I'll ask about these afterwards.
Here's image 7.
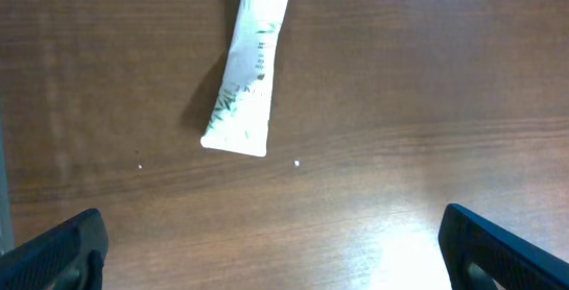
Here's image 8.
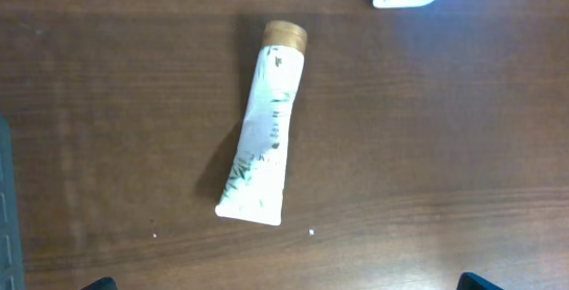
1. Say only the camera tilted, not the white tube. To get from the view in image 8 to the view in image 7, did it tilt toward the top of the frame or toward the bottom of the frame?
toward the bottom of the frame
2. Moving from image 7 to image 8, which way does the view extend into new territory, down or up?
up
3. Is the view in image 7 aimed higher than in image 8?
no
